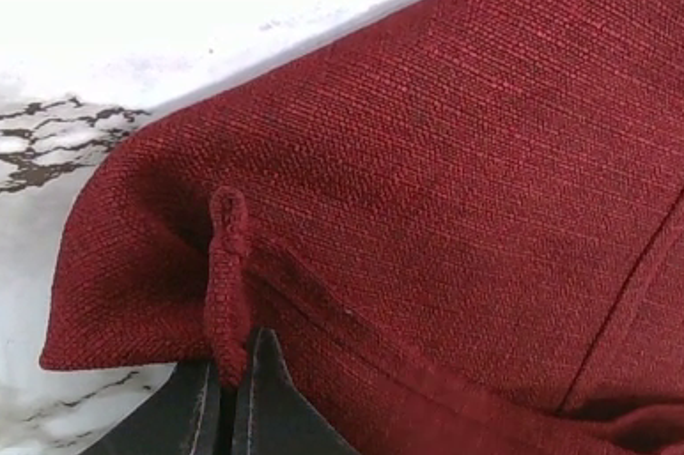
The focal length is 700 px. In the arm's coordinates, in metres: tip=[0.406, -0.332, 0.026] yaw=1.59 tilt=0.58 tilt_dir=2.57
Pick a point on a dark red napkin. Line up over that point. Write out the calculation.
Dark red napkin: pixel (521, 218)
Spot straight below the gripper: (232, 334)
Error right in the image ≈ 0.070 m
Error up in the image ≈ 0.020 m
Image right, in the arm's axes = (cos(yaw), sin(yaw)) = (cos(1.59), sin(1.59)) = (-0.019, 1.000)
Image up, in the arm's axes = (-sin(yaw), cos(yaw)) = (-1.000, -0.019)
Move = error right × image right + error up × image up = 0.070 × (-0.019, 1.000) + 0.020 × (-1.000, -0.019) = (-0.021, 0.070) m
Goal = tip + move = (0.406, -0.332) + (-0.021, 0.070) = (0.385, -0.262) m
Length of the move = √((-0.021)² + 0.070²) = 0.073 m
Lined up before moving (within 0.02 m)? 0.073 ≥ 0.02, so no
